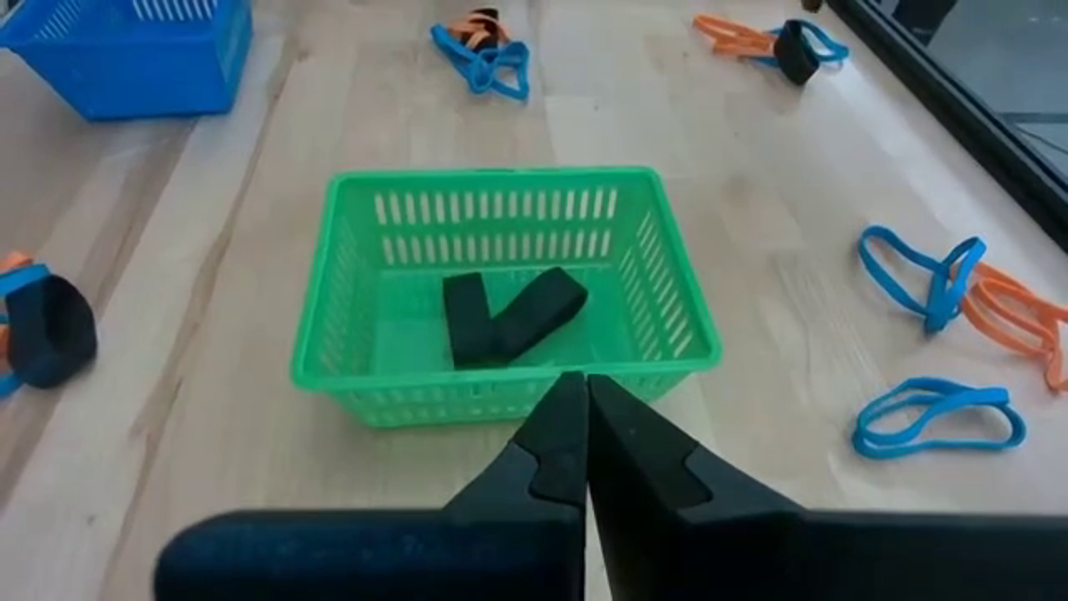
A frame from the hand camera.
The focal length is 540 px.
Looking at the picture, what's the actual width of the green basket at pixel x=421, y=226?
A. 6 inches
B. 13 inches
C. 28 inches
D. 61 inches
A
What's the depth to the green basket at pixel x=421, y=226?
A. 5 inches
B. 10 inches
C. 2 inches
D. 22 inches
B
